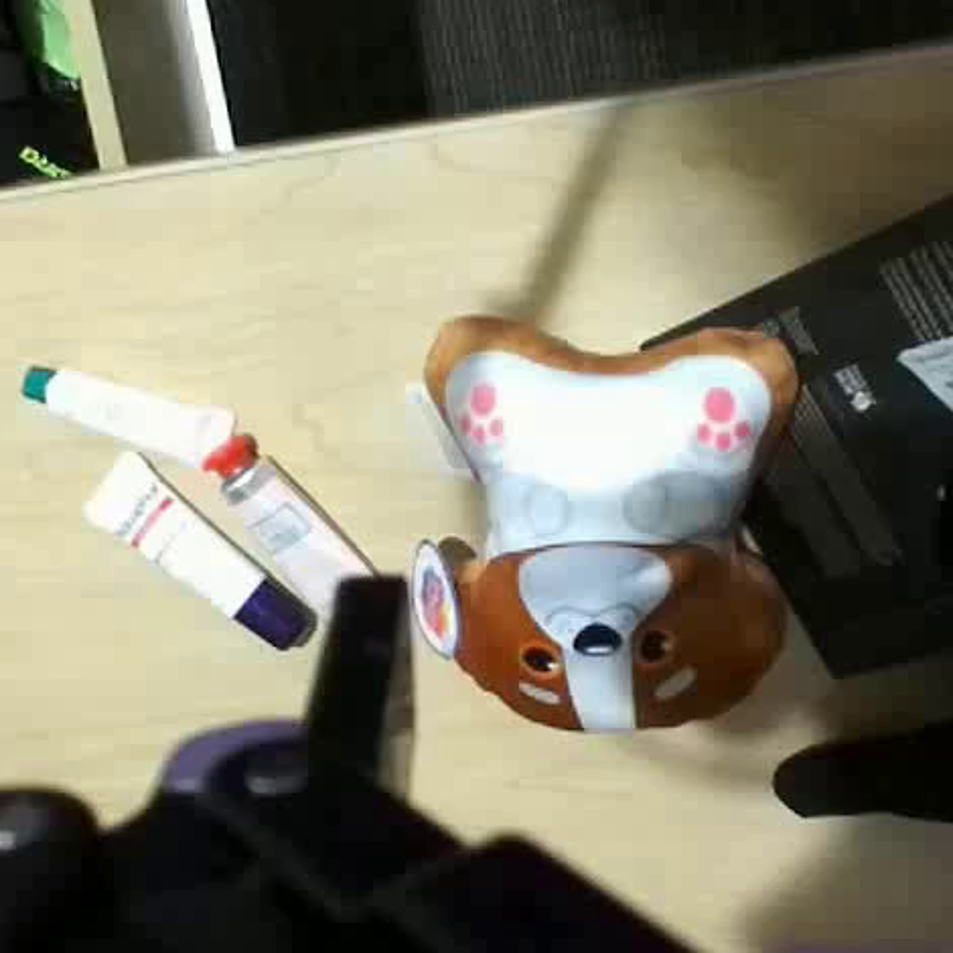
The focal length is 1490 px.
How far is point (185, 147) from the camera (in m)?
0.66
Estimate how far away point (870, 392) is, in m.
0.43
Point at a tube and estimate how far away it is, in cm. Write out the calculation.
Position in the image: (134, 507)
Opposite edges: (103, 478), (288, 646)
Span in pixels = √((288 - 103)² + (646 - 478)²) = 250 px
Physical span ≈ 8.4 cm
Distance = focal length × physical span / span in pixels = 1490 × 8.4 / 250 = 50.1 cm
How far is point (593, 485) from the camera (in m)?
0.41
